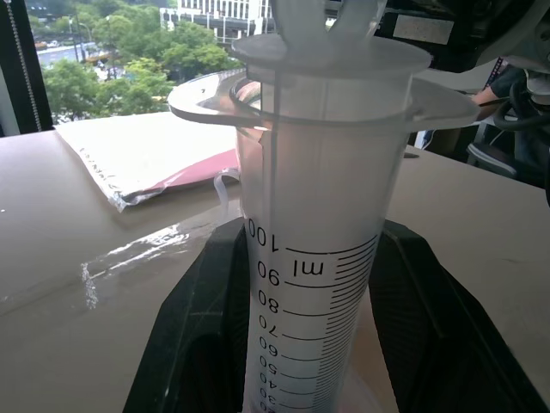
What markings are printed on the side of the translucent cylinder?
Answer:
It bears a black graduated scale with numbers and the unit "ml", which appear upside down.
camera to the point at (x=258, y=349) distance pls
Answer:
3.7 inches.
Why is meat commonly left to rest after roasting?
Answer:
Resting allows the juices to redistribute, so that less liquid is lost when the meat is carved.
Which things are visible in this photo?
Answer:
A large syringe, dark gripper jaws, a table, a white and pink packet, clear plastic film, a window, trees and a building.
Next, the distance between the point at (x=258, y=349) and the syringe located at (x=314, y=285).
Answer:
1.2 inches.
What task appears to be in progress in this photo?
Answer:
A gripper with dark jaws appears to be holding or grasping a large plastic syringe over a table.
